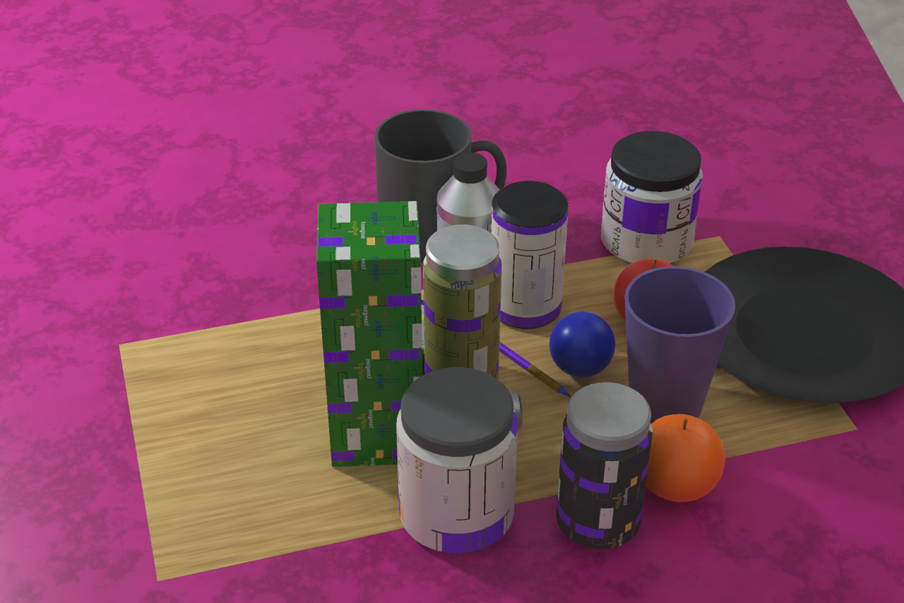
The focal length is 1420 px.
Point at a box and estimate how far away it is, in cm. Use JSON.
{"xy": [369, 323], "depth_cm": 105.2}
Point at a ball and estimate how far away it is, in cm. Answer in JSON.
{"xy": [582, 344], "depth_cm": 119.3}
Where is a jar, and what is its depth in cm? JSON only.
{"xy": [462, 299], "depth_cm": 112.4}
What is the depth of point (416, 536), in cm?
107.9
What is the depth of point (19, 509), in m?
1.114
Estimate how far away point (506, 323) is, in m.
1.277
